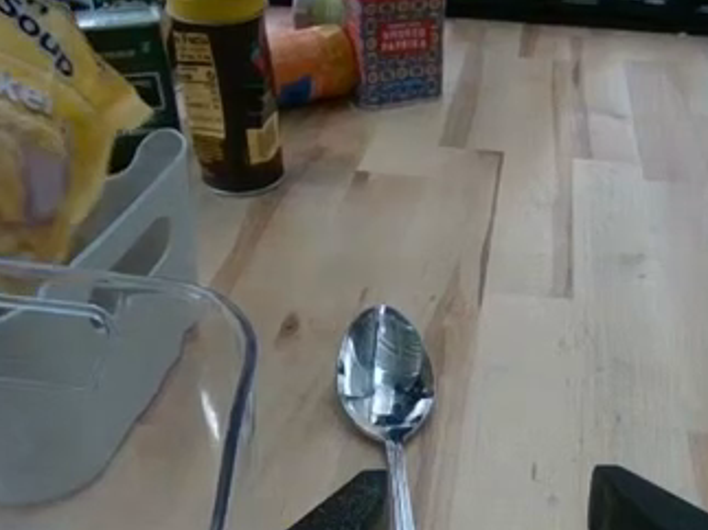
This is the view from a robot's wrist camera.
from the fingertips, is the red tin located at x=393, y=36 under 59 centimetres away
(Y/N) Y.
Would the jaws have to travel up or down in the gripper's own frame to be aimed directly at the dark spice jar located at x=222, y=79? Up.
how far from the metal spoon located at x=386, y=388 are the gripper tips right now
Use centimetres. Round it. 16 centimetres.
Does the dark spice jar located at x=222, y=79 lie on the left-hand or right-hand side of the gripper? Left.
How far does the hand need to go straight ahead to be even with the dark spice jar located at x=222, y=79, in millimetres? 300 millimetres.
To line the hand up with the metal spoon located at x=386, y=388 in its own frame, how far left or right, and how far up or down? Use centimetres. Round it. 3 centimetres left, 4 centimetres down.
